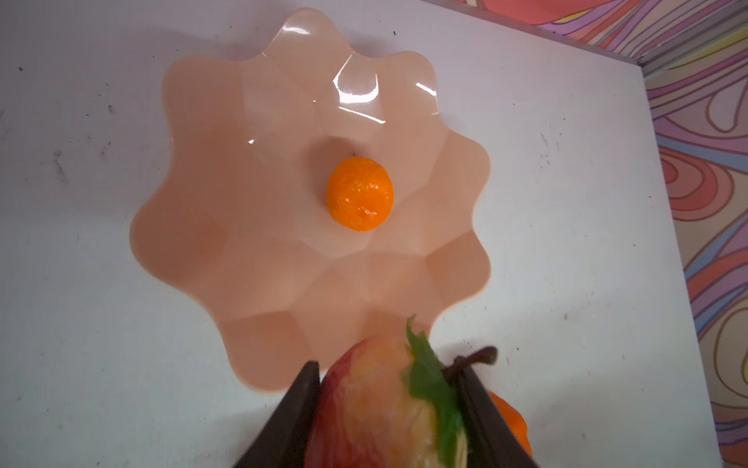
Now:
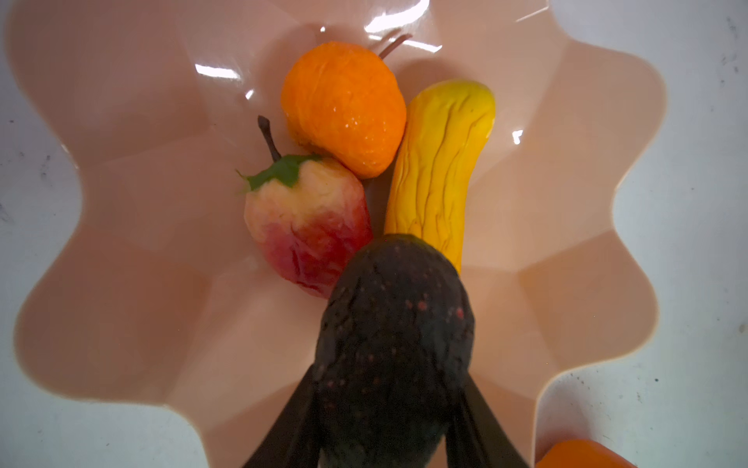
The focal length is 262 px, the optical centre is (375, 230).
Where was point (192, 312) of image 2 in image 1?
[216, 250]
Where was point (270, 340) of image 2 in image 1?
[263, 281]
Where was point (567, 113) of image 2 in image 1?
[449, 167]
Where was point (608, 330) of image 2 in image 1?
[468, 282]
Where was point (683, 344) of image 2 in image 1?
[531, 326]
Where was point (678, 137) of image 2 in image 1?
[520, 195]
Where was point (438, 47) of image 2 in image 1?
[384, 121]
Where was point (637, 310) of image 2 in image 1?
[481, 270]
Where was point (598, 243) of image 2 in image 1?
[465, 237]
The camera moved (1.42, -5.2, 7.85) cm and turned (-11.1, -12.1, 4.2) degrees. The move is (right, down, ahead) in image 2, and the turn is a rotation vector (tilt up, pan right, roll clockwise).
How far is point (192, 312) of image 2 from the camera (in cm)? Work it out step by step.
Match in image 1: (216, 250)
Lens distortion: small
Without the rotation = (216, 250) rotated by (11.1, 12.1, -4.2) degrees = (284, 208)
Parallax in y = 208 − 312 = -104 px
Pixels from centre = 208 − 230 = -22 px
Depth = (focal length × move down − pixels from centre × move ahead) ÷ parallax = (262 × (-5.2) − (-22) × 7.85) ÷ (-104) = (-1362.4 − (-172.7)) ÷ (-104) = -1189.7 ÷ (-104) = 11.4 cm
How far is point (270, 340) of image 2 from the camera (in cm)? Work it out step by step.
Match in image 1: (263, 281)
Lens distortion: small
Without the rotation = (263, 281) rotated by (11.1, 12.1, -4.2) degrees = (327, 233)
Parallax in y = 233 − 340 = -107 px
Pixels from centre = 233 − 230 = 3 px
Depth = (focal length × move down − pixels from centre × move ahead) ÷ parallax = (262 × (-5.2) − 3 × 7.85) ÷ (-107) = (-1362.4 − 23.55) ÷ (-107) = -1385.95 ÷ (-107) = 13.0 cm
